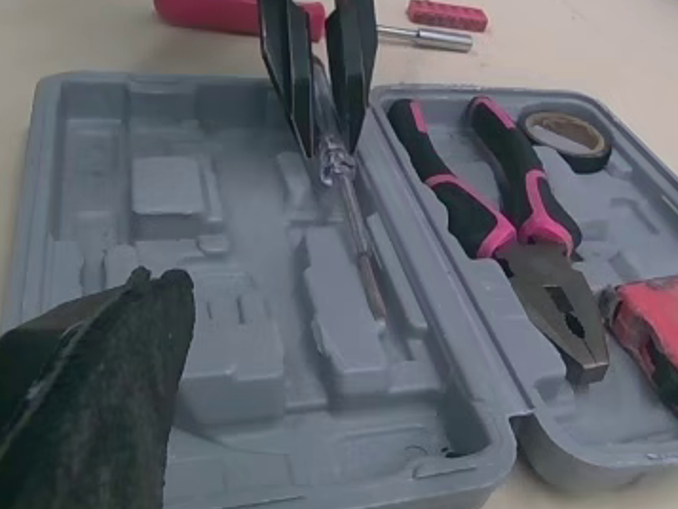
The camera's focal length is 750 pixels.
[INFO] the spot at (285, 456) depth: 18.2 cm.
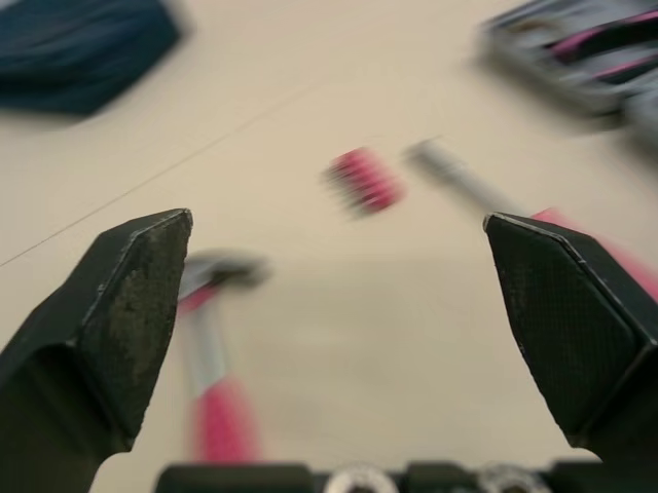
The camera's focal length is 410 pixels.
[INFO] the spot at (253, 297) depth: 21.1 cm.
